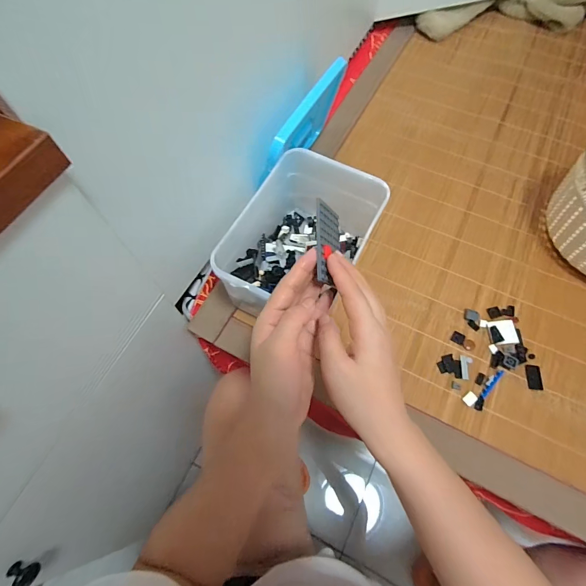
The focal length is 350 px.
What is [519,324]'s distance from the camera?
489mm

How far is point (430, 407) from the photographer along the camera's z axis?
44.4cm

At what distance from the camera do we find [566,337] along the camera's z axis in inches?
18.82

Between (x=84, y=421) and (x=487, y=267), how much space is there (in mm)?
565

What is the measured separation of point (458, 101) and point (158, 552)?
0.846 metres

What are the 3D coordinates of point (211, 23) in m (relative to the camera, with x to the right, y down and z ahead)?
(-0.129, -0.427, 0.559)

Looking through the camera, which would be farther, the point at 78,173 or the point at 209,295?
the point at 209,295

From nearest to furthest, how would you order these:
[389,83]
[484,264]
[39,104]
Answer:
[39,104] < [484,264] < [389,83]

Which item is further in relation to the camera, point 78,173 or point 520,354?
point 520,354

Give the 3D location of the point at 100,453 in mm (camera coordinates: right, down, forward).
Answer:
(-226, 188, 412)

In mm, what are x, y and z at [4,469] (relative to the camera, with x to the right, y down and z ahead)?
(-254, 156, 310)

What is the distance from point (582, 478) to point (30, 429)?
58.8 centimetres

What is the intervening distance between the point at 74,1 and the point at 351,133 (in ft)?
1.443

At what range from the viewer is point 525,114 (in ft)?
2.234

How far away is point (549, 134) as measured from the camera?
655 mm

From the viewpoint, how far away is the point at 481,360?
465 millimetres

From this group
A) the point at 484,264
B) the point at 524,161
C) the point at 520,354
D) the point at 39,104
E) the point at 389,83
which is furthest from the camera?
the point at 389,83

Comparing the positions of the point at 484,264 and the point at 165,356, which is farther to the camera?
the point at 484,264

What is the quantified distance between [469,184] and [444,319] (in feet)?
0.863

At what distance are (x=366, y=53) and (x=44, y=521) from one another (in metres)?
0.959

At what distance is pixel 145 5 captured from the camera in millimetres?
483

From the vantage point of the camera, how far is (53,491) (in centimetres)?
37.1

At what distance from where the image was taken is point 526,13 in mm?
806
